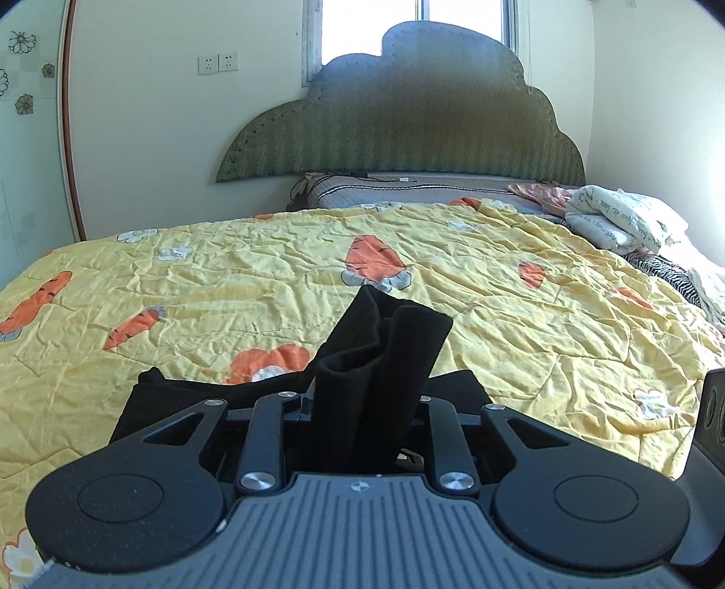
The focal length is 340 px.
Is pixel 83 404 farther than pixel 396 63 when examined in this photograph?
No

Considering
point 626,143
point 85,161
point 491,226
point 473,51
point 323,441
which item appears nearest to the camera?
point 323,441

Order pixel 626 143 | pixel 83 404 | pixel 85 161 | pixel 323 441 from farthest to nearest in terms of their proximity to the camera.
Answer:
pixel 626 143 > pixel 85 161 > pixel 83 404 > pixel 323 441

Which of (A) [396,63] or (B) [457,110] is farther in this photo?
(B) [457,110]

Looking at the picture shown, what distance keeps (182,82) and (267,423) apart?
1.571m

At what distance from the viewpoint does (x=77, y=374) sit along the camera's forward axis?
270 millimetres

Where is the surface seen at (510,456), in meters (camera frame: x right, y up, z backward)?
(0.035, -0.035, -0.067)

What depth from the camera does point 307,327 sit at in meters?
0.367

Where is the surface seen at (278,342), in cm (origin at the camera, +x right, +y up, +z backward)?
(-8.2, -4.0, -34.4)

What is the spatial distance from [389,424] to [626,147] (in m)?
2.385

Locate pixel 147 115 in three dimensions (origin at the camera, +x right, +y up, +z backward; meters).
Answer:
(-0.920, 0.823, -1.094)

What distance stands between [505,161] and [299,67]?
116.0cm

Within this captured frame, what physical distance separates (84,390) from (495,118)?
1889 millimetres

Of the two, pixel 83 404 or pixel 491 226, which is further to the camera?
pixel 491 226

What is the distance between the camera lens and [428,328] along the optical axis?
9.0 cm

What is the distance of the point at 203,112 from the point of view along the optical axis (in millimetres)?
1168

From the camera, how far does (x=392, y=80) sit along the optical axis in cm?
125.9

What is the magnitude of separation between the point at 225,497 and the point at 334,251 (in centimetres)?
51.2

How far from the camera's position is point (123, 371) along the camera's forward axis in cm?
28.7

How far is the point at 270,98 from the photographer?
1.222 meters

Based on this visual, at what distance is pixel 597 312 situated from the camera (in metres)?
0.394

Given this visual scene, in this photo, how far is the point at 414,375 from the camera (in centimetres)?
8.8

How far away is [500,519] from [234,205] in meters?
1.543
